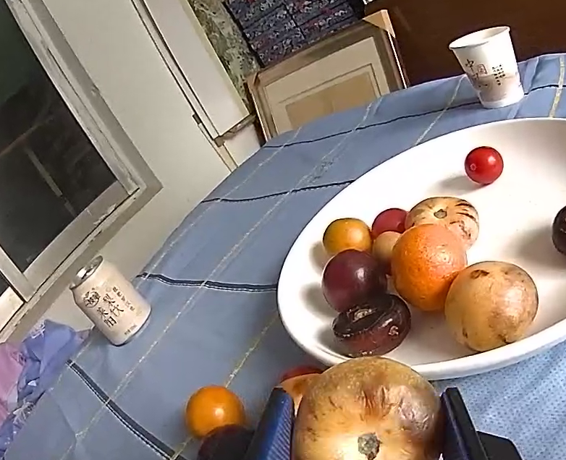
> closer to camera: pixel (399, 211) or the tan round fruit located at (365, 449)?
The tan round fruit located at (365, 449)
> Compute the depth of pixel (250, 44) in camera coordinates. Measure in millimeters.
About 1774 mm
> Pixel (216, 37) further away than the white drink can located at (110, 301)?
Yes
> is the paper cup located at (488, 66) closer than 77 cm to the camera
Yes
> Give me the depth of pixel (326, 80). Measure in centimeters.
About 148.6 cm
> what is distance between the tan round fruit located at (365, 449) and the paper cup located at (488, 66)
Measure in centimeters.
About 44.9 cm
